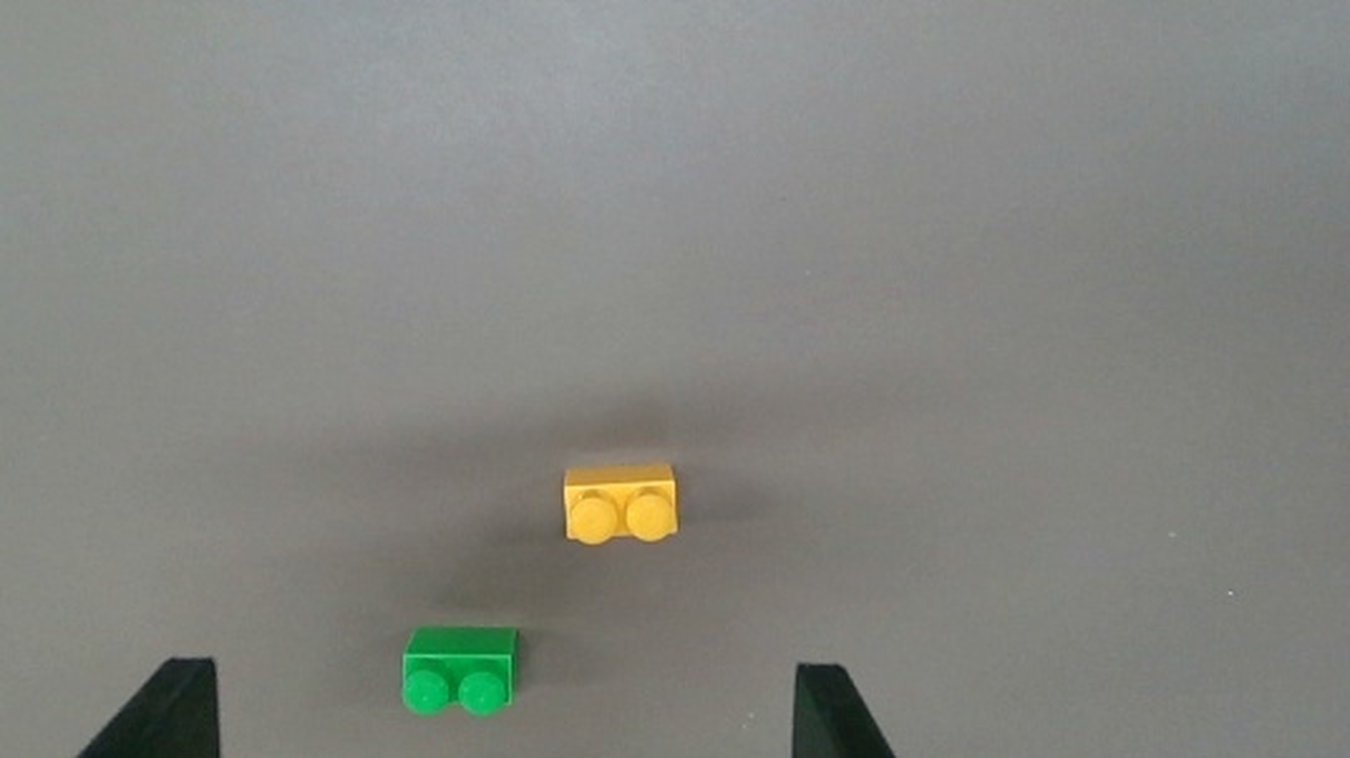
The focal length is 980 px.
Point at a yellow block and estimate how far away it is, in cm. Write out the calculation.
Position in the image: (628, 499)
Edges: (565, 506), (675, 501)
Size in the image = sqrt((675 - 565)**2 + (506 - 501)**2) = 110 px
Real size ~ 6.2 cm
Distance = focal length * real size / size in the image = 980 * 6.2 / 110 = 55.2 cm
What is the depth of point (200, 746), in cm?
14.3
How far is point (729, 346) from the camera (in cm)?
57.2
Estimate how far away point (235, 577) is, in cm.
59.5
